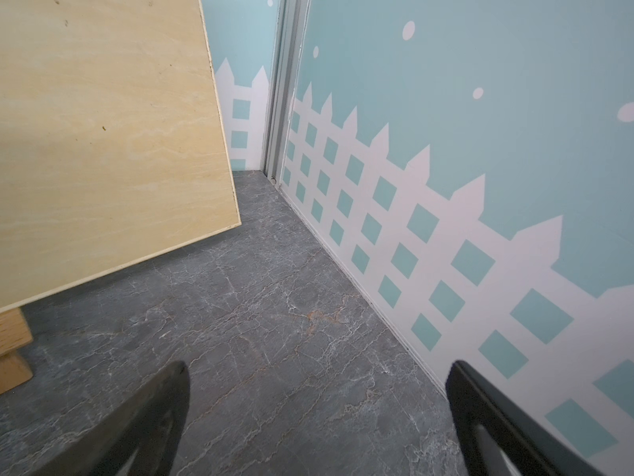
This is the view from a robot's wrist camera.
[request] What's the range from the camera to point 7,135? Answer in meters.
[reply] 0.156 m.
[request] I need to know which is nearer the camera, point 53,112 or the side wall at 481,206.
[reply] Point 53,112.
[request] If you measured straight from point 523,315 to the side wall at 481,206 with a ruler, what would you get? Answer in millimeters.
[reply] 92 mm.
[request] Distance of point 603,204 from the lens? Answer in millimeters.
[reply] 173 mm.
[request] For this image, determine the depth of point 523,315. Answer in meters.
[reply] 0.223 m.
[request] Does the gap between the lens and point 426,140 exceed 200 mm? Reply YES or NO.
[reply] YES.
